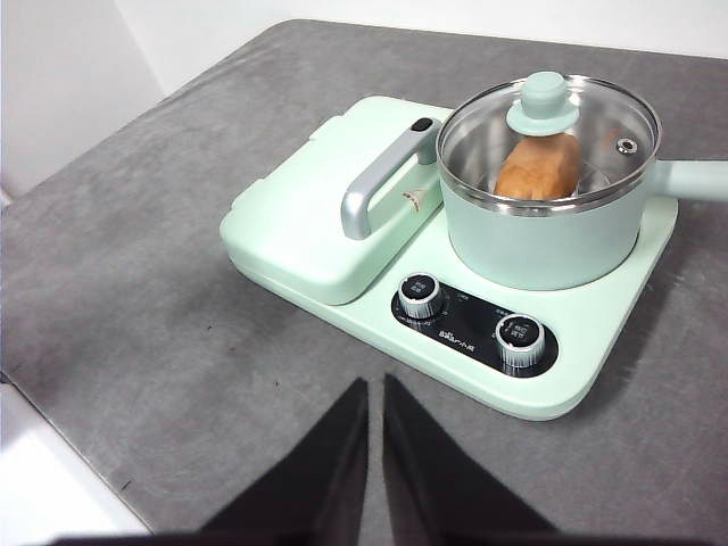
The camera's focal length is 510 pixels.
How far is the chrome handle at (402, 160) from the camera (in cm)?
46.0
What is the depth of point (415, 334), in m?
0.395
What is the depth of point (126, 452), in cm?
44.3
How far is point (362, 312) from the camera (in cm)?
42.1
